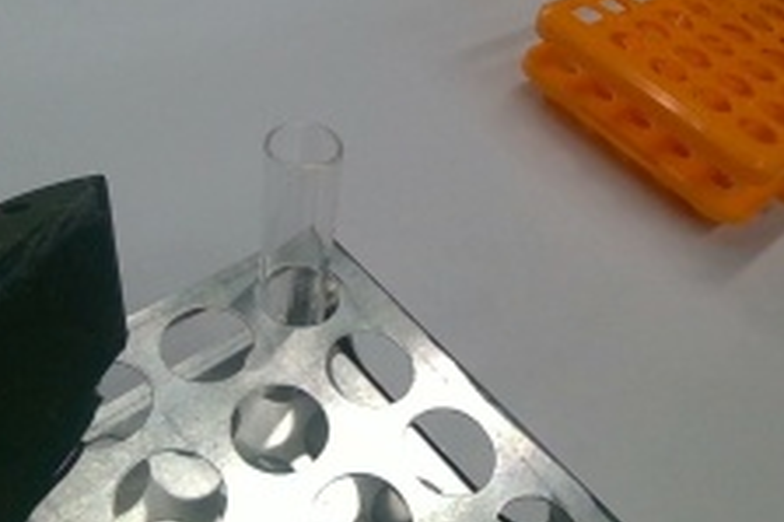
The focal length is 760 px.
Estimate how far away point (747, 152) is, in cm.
29.5
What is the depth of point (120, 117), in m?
0.300
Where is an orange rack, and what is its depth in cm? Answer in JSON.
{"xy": [705, 61], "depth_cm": 34.2}
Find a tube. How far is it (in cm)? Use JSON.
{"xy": [302, 145], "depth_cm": 14.4}
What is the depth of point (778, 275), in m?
0.322
